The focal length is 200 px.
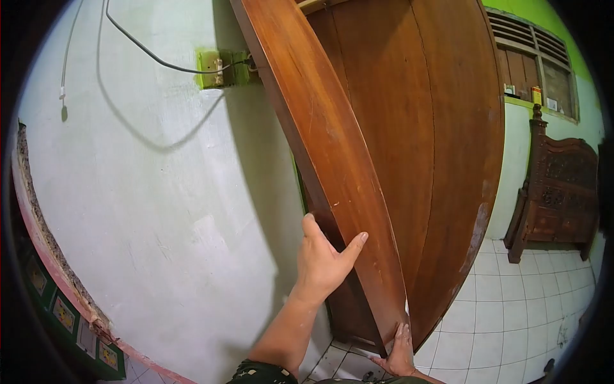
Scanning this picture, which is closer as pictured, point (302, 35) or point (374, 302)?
point (302, 35)

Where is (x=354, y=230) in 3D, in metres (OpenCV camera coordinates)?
(0.071, 0.068, 0.310)

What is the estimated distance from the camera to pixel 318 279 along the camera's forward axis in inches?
9.93

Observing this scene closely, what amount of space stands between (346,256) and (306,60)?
12.68 inches

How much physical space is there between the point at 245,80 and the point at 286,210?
14.19 inches

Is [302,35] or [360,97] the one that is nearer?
[302,35]

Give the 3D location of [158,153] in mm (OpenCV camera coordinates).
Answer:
(-260, -59, 260)

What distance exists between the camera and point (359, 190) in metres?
0.330

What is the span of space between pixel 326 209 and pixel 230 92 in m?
0.319

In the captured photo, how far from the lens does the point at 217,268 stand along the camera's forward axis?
14.63 inches

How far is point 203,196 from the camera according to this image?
34.7cm

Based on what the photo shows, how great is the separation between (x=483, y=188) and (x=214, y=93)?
588mm

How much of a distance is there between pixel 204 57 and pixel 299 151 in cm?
28.5

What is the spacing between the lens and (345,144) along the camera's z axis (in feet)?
1.052

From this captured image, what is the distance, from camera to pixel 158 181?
0.266m

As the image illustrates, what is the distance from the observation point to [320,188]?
283mm

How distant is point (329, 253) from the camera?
26.6 cm

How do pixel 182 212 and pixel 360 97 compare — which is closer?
pixel 182 212

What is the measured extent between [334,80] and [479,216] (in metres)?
0.425

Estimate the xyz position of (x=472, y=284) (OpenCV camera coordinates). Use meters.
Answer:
(1.329, 0.786, 1.052)

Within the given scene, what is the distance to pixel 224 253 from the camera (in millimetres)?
389

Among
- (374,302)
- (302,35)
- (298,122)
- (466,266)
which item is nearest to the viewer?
(298,122)

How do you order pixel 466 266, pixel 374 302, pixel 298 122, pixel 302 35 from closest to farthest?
pixel 298 122, pixel 302 35, pixel 374 302, pixel 466 266
